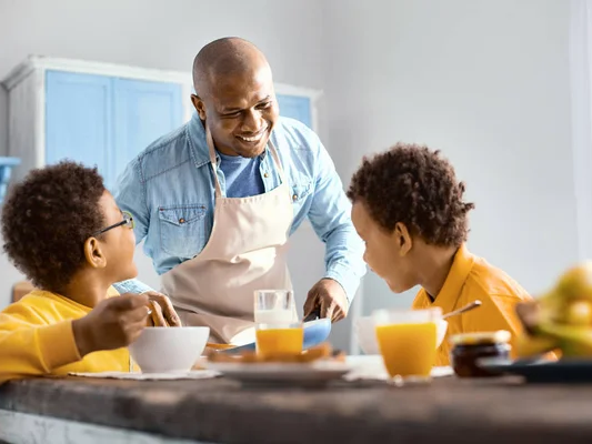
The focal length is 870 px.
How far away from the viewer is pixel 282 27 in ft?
20.1

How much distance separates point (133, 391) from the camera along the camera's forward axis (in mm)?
1038

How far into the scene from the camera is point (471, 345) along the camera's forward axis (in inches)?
42.6

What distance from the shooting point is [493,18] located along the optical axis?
4988mm

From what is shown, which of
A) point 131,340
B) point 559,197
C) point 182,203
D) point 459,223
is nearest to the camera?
point 131,340

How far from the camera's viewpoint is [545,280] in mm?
4585

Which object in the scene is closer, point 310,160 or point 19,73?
point 310,160

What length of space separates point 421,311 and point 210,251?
142 cm

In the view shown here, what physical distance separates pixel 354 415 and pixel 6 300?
4.36 metres

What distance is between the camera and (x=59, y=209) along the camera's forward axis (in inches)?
65.9

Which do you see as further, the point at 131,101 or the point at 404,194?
the point at 131,101

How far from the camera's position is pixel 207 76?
248 cm

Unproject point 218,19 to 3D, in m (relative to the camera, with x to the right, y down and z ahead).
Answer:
(-0.52, -1.37, 5.87)

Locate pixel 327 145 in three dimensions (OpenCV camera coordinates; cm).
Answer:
(22, -54, 617)

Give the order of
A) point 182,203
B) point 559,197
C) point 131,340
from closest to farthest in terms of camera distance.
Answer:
point 131,340
point 182,203
point 559,197

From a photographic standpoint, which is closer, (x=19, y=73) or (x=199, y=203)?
(x=199, y=203)

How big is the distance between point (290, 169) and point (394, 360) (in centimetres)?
153

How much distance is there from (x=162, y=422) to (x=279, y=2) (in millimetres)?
5489

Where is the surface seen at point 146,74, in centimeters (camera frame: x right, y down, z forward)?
(-85, -84, 496)

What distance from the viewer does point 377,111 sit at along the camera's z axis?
19.2 ft

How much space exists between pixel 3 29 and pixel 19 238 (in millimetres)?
3724

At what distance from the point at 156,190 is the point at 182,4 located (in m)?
3.47

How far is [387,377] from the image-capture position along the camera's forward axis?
1117mm
